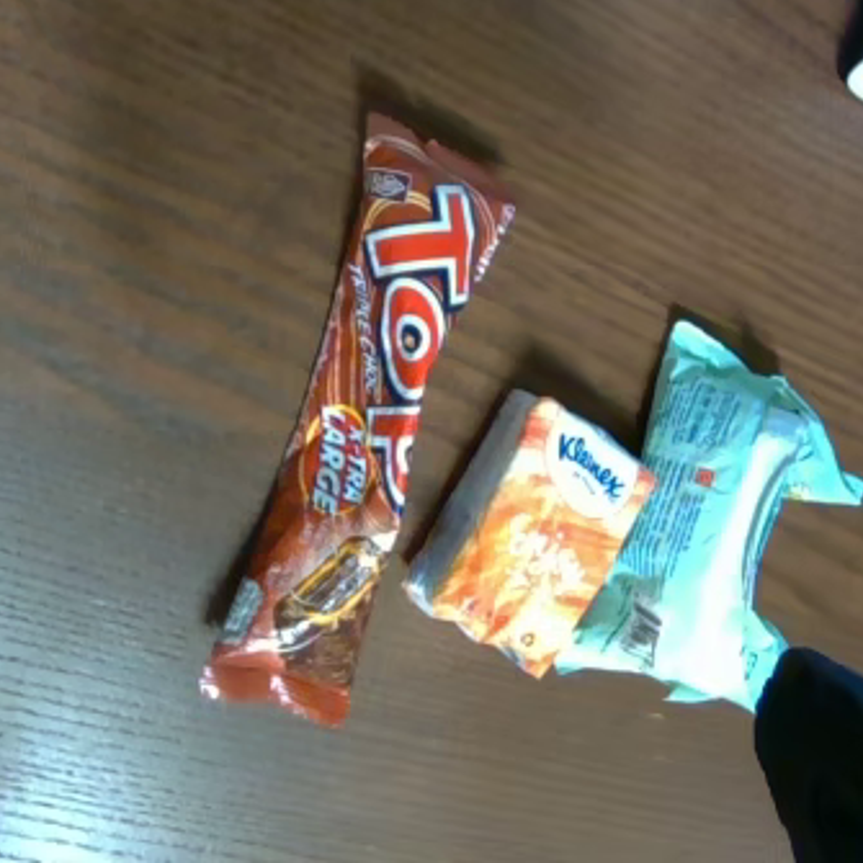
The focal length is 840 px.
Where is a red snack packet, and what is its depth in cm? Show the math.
Pixel: (434, 217)
Edges: (279, 704), (445, 151)
Size in the image = √((445 − 279)² + (704 − 151)²) = 577 px
True size ≈ 16.9 cm
Depth = focal length × true size / size in the image = 840 × 16.9 / 577 = 24.6 cm
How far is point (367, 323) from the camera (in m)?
0.24
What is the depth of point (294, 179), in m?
0.24
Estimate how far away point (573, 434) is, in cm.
25.0
